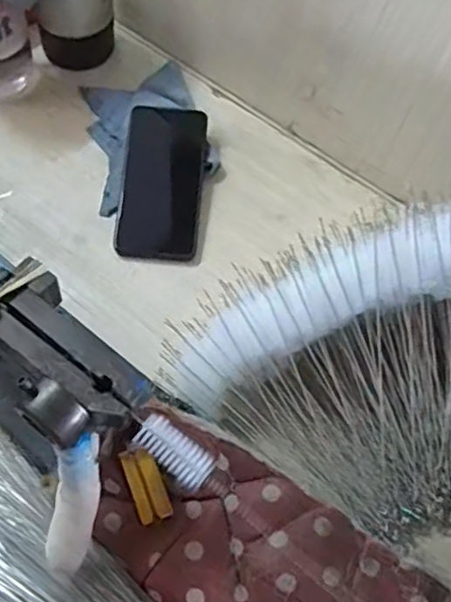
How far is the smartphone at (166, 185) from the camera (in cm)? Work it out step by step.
Opposite edges: (169, 108), (154, 262)
Actual size across the line of sight ≈ 14.8 cm
Apparent size = √((169 - 154)² + (262 - 108)²) = 155 px
Focal length ≈ 600 px
Distance = focal length × actual size / apparent size = 600 × 14.8 / 155 = 57.3 cm
